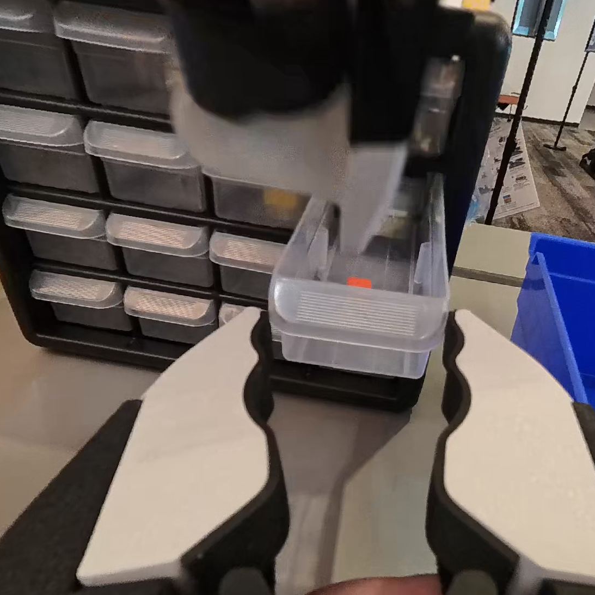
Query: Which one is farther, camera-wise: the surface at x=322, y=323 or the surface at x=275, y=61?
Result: The surface at x=322, y=323.
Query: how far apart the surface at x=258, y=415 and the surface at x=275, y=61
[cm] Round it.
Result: 8cm.
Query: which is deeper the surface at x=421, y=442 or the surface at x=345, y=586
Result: The surface at x=421, y=442.
